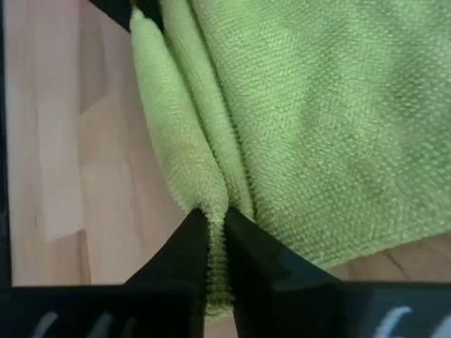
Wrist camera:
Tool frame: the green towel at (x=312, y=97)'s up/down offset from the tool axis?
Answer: Up 4.3 cm
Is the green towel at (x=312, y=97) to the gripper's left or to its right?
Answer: Right
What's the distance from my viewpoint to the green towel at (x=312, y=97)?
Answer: About 9.7 cm
